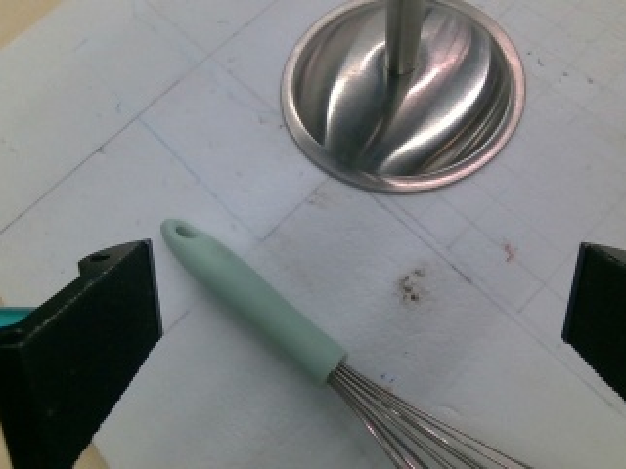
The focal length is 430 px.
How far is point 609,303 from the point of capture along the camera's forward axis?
77mm

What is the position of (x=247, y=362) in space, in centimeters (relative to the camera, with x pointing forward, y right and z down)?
(22.3, -3.4, 6.7)

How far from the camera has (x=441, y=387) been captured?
20.8 cm

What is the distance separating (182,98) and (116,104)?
0.046m

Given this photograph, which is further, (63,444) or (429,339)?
(429,339)

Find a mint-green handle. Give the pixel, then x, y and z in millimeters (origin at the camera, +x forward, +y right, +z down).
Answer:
[251,298], at (220, -32, 33)

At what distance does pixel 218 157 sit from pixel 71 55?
144 mm

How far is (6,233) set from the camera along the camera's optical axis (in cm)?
26.5

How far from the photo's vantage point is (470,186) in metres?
0.239

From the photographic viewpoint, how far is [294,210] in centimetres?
24.7

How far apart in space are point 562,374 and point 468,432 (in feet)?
0.178

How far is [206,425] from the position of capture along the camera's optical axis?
21.6 cm

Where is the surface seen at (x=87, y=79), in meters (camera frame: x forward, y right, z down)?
(0.295, -0.157, -0.108)

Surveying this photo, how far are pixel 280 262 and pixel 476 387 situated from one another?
0.391ft

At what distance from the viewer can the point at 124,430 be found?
221 millimetres

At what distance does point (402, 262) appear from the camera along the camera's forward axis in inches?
9.06

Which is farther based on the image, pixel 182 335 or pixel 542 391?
pixel 182 335

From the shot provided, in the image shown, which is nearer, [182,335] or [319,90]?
[182,335]
